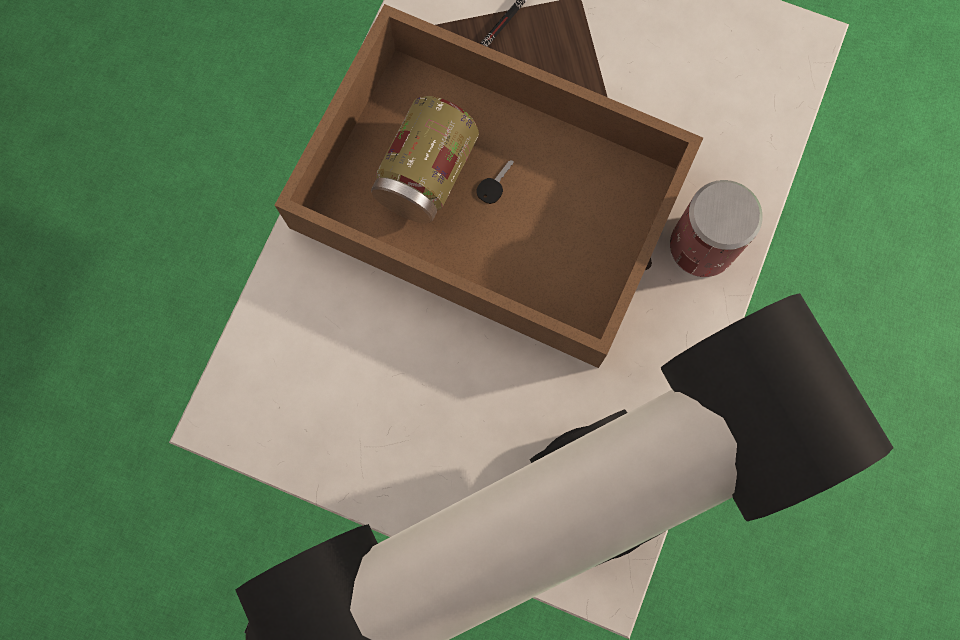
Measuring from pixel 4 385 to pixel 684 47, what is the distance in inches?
58.76

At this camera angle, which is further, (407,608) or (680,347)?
(680,347)

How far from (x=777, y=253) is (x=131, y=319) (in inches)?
52.39

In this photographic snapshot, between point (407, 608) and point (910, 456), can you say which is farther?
point (910, 456)

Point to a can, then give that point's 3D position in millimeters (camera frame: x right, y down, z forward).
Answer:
[715, 228], at (236, -92, 931)

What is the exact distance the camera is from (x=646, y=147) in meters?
1.043

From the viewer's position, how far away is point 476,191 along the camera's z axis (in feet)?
3.453

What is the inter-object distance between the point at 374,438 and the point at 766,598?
1.085 metres

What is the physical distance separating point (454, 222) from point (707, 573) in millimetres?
1045

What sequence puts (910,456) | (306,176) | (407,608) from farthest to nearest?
1. (910,456)
2. (306,176)
3. (407,608)

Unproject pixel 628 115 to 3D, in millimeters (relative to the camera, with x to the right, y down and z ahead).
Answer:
(159, -219, 997)

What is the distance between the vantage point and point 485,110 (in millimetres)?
1078

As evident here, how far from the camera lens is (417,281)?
3.317 ft

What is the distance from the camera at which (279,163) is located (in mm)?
1971

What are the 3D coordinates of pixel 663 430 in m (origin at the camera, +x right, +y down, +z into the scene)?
(0.116, 0.070, 0.589)

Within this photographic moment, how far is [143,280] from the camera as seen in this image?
191.5cm

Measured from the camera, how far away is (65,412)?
6.082 ft

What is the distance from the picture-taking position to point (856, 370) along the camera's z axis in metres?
1.860
